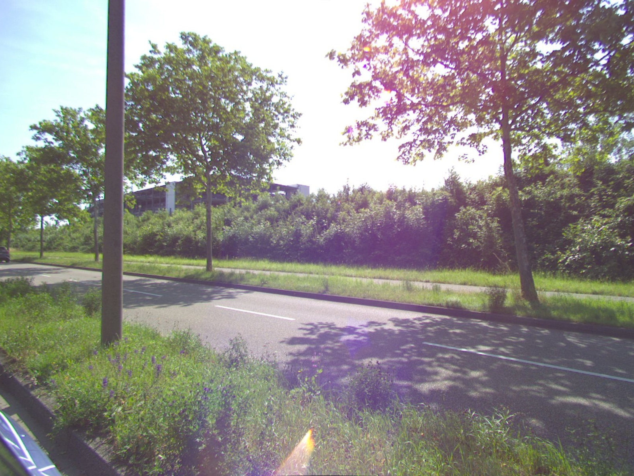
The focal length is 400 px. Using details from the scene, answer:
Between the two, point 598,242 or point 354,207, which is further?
point 354,207

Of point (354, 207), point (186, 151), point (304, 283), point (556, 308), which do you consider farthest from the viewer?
point (354, 207)

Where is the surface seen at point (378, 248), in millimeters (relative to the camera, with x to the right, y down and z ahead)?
(3918, 670, 25000)

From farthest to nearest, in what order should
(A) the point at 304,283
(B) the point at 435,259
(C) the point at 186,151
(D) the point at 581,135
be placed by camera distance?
(B) the point at 435,259, (C) the point at 186,151, (A) the point at 304,283, (D) the point at 581,135

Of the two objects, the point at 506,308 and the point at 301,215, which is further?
the point at 301,215

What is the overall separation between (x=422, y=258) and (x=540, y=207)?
23.0ft

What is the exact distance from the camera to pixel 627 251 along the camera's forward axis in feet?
54.3

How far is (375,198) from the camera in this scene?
29.3 meters

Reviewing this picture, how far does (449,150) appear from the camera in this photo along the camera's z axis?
13.5m

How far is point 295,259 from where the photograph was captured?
99.6 feet

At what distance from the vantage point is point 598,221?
17.3 meters

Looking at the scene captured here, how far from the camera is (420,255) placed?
23.7 meters

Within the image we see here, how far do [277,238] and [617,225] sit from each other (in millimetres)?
22842

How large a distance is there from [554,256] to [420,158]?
34.0 feet

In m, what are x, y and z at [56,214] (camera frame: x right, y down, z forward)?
(-26.32, -2.31, 40.82)

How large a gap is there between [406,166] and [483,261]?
10.5 meters

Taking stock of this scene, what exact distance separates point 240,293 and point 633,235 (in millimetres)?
18048

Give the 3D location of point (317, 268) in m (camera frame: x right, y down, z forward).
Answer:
(0.09, 1.87, 24.98)

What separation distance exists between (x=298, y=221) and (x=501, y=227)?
15665 mm

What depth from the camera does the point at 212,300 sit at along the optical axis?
11866 millimetres

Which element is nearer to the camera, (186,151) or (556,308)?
(556,308)

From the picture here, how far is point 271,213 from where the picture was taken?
3819cm

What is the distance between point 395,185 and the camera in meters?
30.4
